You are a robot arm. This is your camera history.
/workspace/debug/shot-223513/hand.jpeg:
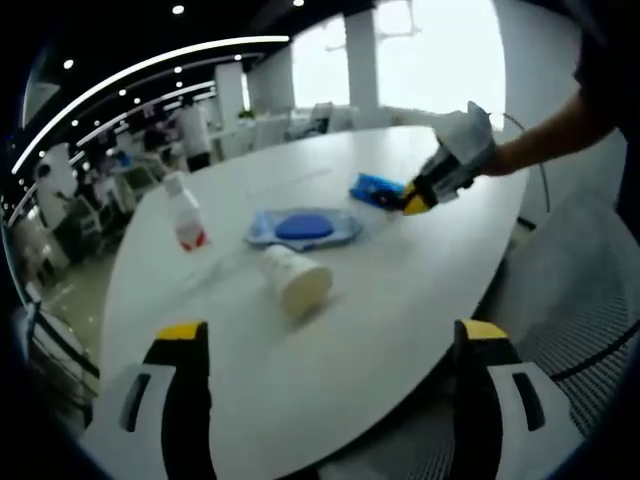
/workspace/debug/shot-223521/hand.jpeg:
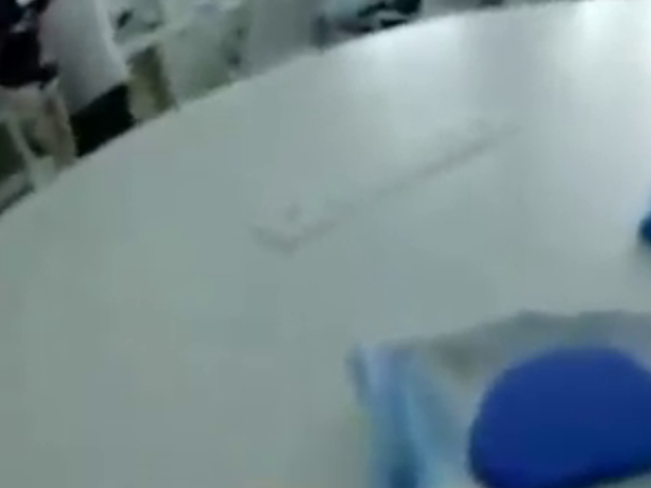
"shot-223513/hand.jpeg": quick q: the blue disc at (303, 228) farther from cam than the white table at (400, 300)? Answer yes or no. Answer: Yes
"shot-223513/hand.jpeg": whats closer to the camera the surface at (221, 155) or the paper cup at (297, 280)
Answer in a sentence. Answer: The paper cup at (297, 280) is nearer.
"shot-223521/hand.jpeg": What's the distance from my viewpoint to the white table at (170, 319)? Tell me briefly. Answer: Approximately 0.336 meters.
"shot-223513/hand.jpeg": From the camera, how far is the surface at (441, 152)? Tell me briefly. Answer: Around 0.268 meters.
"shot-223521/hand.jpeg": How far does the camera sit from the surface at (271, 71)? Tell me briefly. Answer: Around 0.874 meters.
